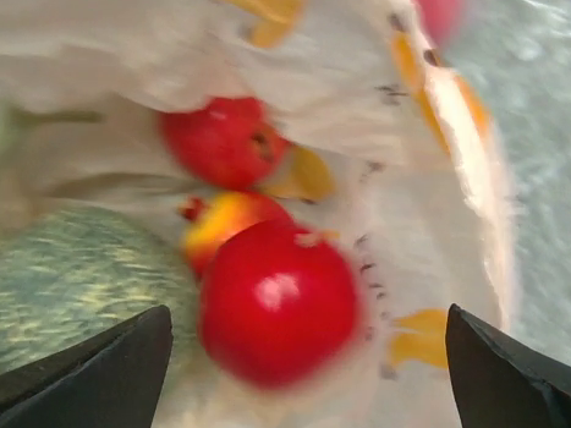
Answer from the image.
Is there more horizontal room between the melon and the right edge of the photo than between it and the left edge?
yes
Would pulling the melon to the right bring it closer to the centre of the photo?
yes
